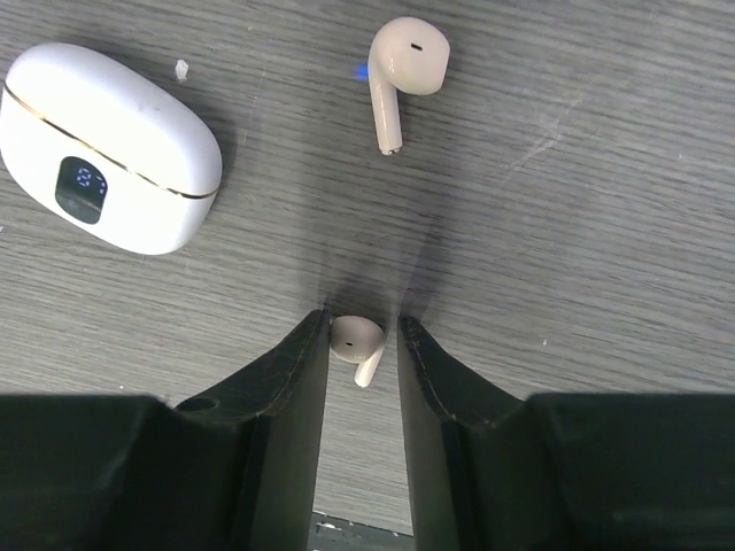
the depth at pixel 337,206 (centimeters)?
~13.0 cm
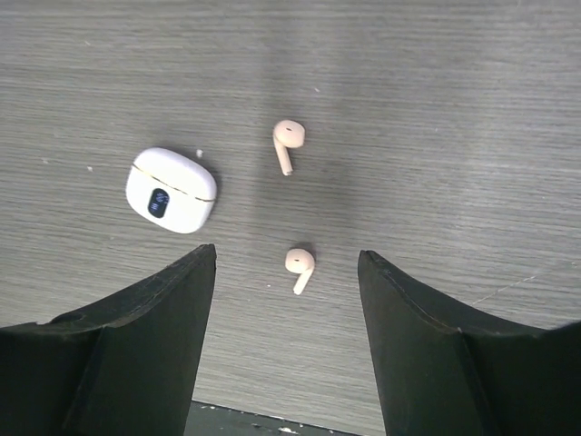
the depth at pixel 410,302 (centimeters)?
~8.9 cm
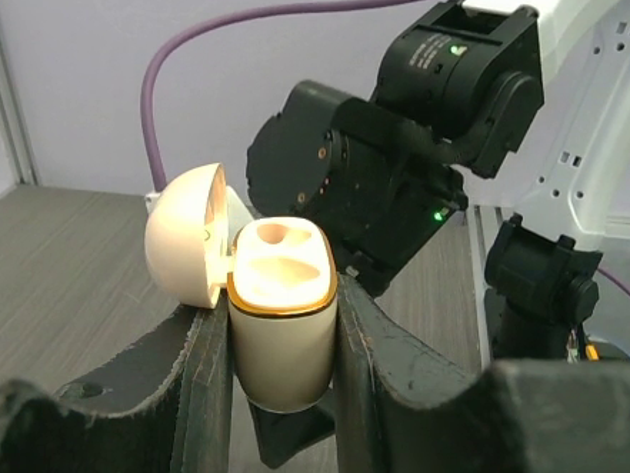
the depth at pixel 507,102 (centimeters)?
~27.3 cm
